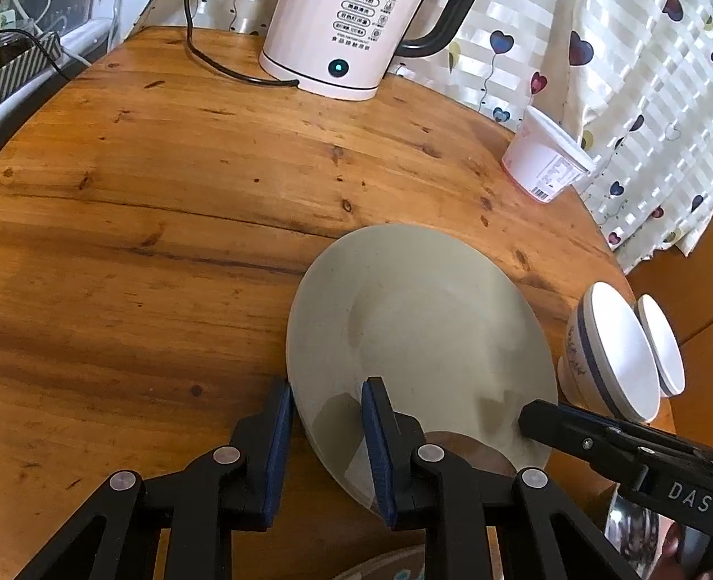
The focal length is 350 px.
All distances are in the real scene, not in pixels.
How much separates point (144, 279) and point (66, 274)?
1.75 inches

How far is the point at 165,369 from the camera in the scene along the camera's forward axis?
0.426ft

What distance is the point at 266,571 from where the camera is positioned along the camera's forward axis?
101 millimetres

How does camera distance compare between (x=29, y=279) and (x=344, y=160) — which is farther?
(x=344, y=160)

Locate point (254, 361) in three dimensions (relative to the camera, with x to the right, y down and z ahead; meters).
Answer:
(-0.046, 0.032, 0.149)

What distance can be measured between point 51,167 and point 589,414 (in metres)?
0.343

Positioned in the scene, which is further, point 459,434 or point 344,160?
point 344,160

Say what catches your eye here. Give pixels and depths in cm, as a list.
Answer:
- table (130, 238): 15.3 cm
- kettle (355, 19): 25.4 cm

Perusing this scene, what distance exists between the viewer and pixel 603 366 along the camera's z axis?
16.9cm

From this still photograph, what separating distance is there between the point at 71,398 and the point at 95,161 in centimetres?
15.6

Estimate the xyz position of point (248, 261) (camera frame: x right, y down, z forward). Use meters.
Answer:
(-0.057, -0.015, 0.176)

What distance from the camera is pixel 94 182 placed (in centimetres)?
16.1

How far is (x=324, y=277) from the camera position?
0.143m

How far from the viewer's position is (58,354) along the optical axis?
10.9 cm

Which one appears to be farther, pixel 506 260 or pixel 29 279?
pixel 506 260

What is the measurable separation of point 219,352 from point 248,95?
0.246 m

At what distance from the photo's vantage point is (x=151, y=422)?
0.116 m

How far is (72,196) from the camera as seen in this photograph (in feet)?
0.489
